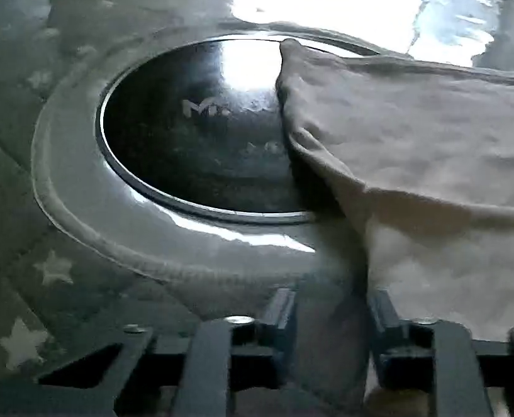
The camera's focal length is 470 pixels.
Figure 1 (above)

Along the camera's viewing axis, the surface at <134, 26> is 16.1 in out.
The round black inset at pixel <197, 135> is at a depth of 11.5 in.
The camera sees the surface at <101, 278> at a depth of 8.0 in.
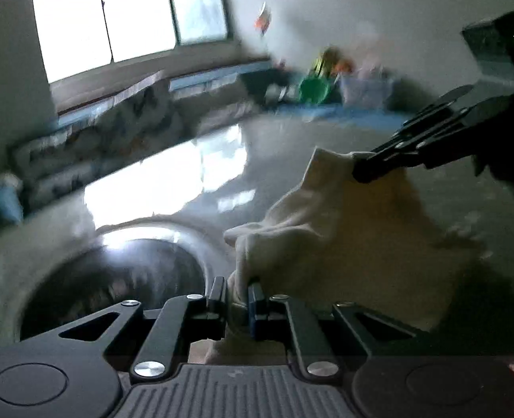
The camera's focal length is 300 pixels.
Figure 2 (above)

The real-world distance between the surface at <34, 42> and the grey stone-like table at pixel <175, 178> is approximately 72.4 in.
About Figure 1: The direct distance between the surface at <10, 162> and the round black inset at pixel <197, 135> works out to 4.8 in.
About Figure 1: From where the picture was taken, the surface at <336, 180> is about 9.5 in away.
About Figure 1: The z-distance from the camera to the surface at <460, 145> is 11.7 in.
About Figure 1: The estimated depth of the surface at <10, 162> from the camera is 10.1 in.
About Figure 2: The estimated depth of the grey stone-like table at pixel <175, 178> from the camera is 18.2 in.
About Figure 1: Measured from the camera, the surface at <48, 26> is 16.0 in away.
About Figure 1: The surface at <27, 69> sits 13.4 in from the camera.
